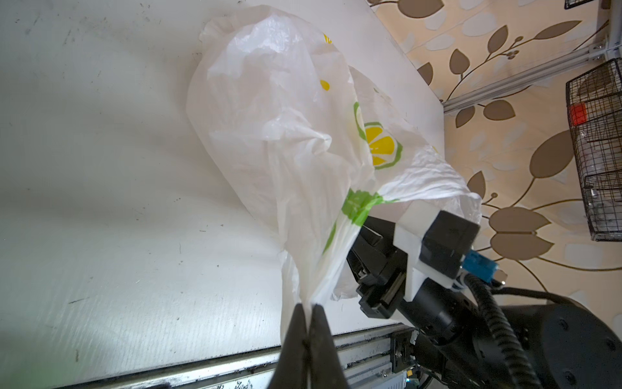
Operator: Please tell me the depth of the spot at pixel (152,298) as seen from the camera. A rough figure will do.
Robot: 0.21 m
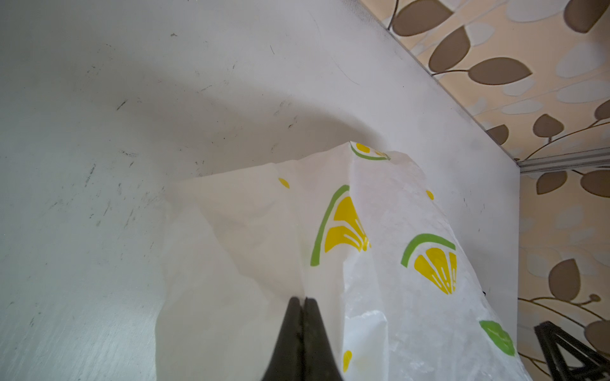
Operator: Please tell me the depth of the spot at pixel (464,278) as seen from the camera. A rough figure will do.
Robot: 0.18 m
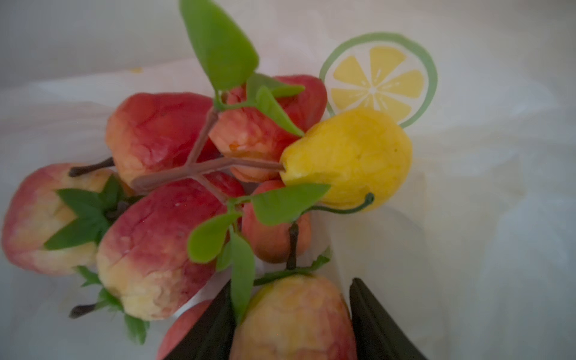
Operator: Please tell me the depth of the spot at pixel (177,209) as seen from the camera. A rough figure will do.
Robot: 0.10 m
